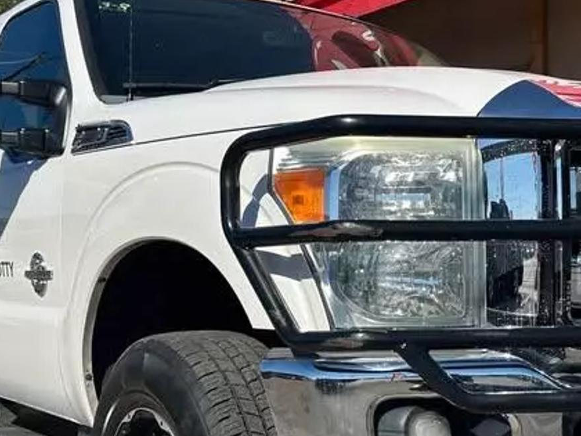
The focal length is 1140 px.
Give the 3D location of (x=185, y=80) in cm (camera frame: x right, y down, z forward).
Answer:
(-35, -46, 399)

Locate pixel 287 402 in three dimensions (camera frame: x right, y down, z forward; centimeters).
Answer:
(-1, 41, 253)

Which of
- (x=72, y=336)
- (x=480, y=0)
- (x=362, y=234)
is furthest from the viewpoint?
(x=480, y=0)

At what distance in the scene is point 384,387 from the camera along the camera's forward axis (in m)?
2.39

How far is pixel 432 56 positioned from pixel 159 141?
2245 millimetres

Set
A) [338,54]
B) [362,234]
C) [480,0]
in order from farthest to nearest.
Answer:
[480,0] → [338,54] → [362,234]

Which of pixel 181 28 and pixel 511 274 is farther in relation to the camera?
pixel 181 28

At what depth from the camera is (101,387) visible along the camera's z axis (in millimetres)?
3451

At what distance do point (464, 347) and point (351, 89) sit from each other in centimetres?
91

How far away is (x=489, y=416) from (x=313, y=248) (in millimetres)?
545

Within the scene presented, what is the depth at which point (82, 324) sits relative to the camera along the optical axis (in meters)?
3.68

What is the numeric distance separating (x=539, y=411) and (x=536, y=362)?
0.23 m

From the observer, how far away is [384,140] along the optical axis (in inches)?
104

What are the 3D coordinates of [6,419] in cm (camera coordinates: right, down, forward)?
(-118, 84, 484)

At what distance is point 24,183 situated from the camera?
164 inches

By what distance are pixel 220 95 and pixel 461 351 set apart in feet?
3.65

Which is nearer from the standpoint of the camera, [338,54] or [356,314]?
[356,314]

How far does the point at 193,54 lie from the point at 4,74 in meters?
1.05

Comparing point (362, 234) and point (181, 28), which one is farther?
point (181, 28)

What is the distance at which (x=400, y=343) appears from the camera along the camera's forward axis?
235 centimetres

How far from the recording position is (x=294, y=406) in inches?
98.7

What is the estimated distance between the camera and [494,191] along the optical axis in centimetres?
261

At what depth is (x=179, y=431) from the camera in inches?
114
